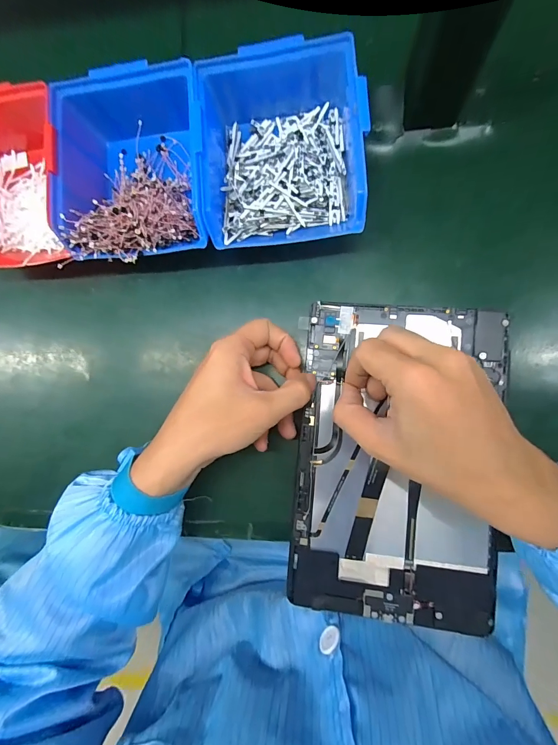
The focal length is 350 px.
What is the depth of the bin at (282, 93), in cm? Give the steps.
Endpoints: (284, 38), (284, 245)
Real span ~ 16.7 cm
Span in the image = 245 - 38 = 207 px
Depth = focal length * real span / span in the image = 350 * 16.7 / 207 = 28.2 cm
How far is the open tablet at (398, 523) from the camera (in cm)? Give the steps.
Endpoints: (402, 306), (402, 624)
Real span ~ 24.5 cm
Span in the image = 624 - 306 = 318 px
Depth = focal length * real span / span in the image = 350 * 24.5 / 318 = 27.0 cm
